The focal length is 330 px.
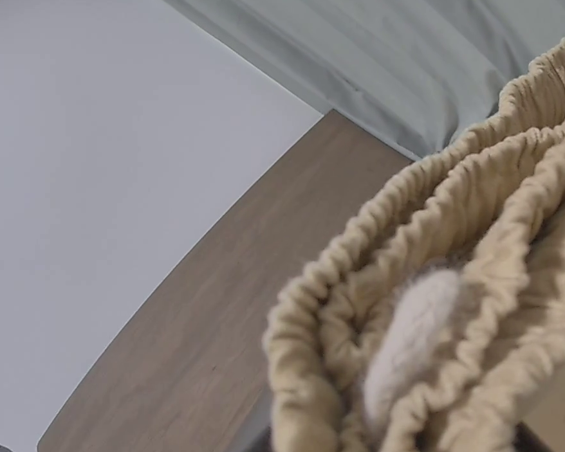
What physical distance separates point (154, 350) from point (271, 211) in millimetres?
530

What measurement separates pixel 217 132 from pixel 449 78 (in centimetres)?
84.6

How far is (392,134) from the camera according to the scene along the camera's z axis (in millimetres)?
1202

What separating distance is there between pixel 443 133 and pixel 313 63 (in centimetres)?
57.4

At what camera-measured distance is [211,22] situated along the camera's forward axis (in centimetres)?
132.7

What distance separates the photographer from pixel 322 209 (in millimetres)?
1118

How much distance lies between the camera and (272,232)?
1.069m

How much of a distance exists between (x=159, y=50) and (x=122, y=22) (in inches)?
10.85

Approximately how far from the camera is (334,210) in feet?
3.682

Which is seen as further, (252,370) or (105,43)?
(105,43)

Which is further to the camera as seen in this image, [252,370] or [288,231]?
[288,231]

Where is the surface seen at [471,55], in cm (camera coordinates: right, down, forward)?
(52.5, -49.6, 77.5)

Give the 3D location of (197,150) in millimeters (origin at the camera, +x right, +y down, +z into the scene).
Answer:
(-309, -257, 1197)

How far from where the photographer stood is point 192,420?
0.836 metres

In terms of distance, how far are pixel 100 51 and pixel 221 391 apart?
135.0 cm

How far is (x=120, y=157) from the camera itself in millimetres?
1141

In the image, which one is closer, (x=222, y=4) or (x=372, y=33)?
(x=372, y=33)

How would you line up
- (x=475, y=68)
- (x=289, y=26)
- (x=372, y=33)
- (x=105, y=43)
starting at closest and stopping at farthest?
(x=475, y=68)
(x=372, y=33)
(x=289, y=26)
(x=105, y=43)

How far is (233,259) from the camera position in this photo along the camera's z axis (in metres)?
1.023

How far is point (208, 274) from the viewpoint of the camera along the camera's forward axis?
3.270ft

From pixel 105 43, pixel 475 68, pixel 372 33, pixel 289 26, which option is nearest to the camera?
pixel 475 68

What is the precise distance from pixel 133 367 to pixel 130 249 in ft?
1.115

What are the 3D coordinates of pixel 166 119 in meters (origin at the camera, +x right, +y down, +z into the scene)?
(-0.444, -0.374, 1.224)
